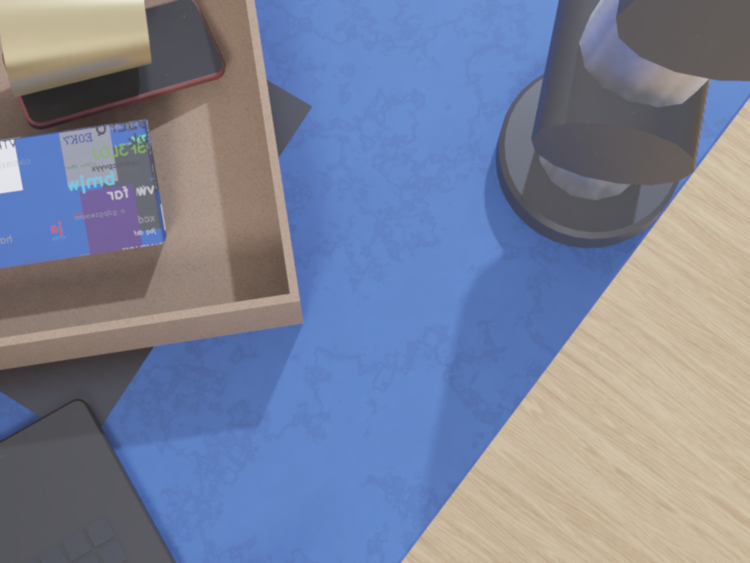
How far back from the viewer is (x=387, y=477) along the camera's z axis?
1.094 metres

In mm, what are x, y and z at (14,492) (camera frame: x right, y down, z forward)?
(-262, 153, 1076)

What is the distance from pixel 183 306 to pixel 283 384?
3.81 inches

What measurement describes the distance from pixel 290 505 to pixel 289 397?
0.262ft

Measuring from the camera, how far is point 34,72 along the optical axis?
1054 millimetres

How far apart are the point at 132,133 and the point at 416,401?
28.8 cm

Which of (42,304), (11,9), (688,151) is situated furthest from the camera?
(42,304)

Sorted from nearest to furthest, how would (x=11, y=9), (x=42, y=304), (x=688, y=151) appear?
(x=688, y=151), (x=11, y=9), (x=42, y=304)

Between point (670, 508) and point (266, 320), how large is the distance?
0.867m

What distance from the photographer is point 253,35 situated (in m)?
1.095

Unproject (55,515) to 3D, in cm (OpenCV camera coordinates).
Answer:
(-23.1, 16.9, 107.2)

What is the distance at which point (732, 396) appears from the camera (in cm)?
183.1

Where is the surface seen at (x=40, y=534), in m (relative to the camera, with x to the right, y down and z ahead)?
(-0.241, 0.182, 1.069)

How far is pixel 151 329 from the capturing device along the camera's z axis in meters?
1.060

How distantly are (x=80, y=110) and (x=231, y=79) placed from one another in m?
0.123

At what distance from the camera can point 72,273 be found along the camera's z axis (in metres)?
1.124

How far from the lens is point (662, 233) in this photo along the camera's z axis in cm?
188.0

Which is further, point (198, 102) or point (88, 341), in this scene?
point (198, 102)

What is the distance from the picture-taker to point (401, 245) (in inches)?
44.73

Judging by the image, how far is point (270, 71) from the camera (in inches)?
46.02

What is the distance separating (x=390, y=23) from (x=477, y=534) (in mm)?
801

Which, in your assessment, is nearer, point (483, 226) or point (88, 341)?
point (88, 341)

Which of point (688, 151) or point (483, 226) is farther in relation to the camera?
point (483, 226)
